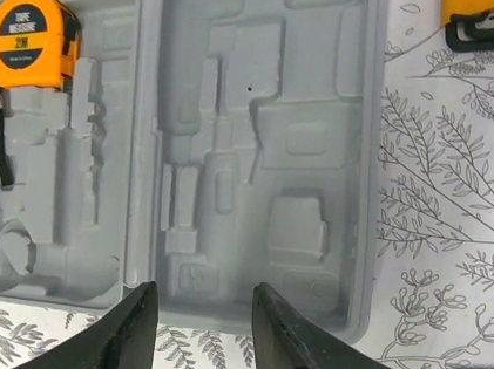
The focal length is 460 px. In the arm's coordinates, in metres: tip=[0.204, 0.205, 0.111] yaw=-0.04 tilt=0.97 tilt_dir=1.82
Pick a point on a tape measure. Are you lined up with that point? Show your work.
Tape measure: at (33, 33)
Going straight down, the gripper lands at: (278, 280)
Offset right in the image ≈ -0.142 m
Offset up in the image ≈ 0.147 m
Image right, in the arm's axes = (cos(yaw), sin(yaw)) = (cos(-0.04), sin(-0.04)) = (0.999, -0.040)
Image up, in the arm's axes = (-sin(yaw), cos(yaw)) = (0.040, 0.999)
Move = offset right × image right + offset up × image up = -0.142 × (0.999, -0.040) + 0.147 × (0.040, 0.999) = (-0.136, 0.153) m
Target = tip + move = (0.204, 0.205) + (-0.136, 0.153) = (0.068, 0.358) m
Distance to move = √((-0.136)² + 0.153²) = 0.205 m
Lined up (within 0.02 m)? 0.205 ≥ 0.02, so no
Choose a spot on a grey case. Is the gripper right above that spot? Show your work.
Grey case: at (200, 166)
Going straight down, the gripper lands at: (278, 280)
Offset right in the image ≈ -0.040 m
Offset up in the image ≈ 0.060 m
Image right, in the arm's axes = (cos(yaw), sin(yaw)) = (cos(-0.04), sin(-0.04)) = (0.999, -0.040)
Image up, in the arm's axes = (-sin(yaw), cos(yaw)) = (0.040, 0.999)
Move = offset right × image right + offset up × image up = -0.040 × (0.999, -0.040) + 0.060 × (0.040, 0.999) = (-0.038, 0.062) m
Target = tip + move = (0.204, 0.205) + (-0.038, 0.062) = (0.166, 0.267) m
Distance to move = √((-0.038)² + 0.062²) = 0.073 m
Lined up (within 0.02 m)? 0.073 ≥ 0.02, so no
